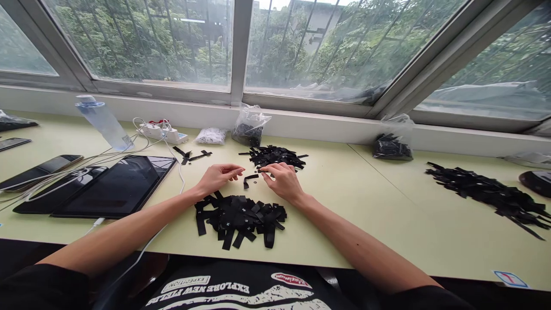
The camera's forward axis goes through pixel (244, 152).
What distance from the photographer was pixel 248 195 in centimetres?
37.1

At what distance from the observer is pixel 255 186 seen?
39.6cm

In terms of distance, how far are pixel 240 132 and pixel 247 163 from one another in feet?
0.50

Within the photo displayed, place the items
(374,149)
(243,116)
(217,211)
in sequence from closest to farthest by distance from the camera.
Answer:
(217,211), (243,116), (374,149)

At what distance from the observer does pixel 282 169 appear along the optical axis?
14.05 inches

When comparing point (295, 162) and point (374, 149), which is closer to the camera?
point (295, 162)

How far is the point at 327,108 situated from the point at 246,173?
0.60 metres

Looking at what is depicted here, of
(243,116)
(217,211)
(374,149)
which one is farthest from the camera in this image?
(374,149)

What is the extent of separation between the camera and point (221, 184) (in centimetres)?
33.6

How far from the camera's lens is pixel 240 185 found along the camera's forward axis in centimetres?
39.0

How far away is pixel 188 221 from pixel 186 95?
64.9 cm

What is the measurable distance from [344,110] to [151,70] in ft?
15.95

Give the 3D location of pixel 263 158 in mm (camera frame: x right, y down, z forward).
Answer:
(69, 31, 497)

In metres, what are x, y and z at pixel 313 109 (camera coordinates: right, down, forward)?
(0.345, -0.283, 0.679)

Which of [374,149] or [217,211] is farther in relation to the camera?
[374,149]

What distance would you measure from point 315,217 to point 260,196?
13.9 centimetres

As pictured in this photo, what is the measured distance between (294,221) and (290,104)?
0.64m

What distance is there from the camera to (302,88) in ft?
2.76

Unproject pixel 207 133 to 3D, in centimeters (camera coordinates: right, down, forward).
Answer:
(-15.4, -10.1, 56.2)

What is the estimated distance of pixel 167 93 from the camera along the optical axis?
0.62 metres

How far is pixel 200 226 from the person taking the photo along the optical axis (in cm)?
28.9

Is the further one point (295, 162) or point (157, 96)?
point (157, 96)

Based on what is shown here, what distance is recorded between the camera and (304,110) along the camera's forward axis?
26.83 inches
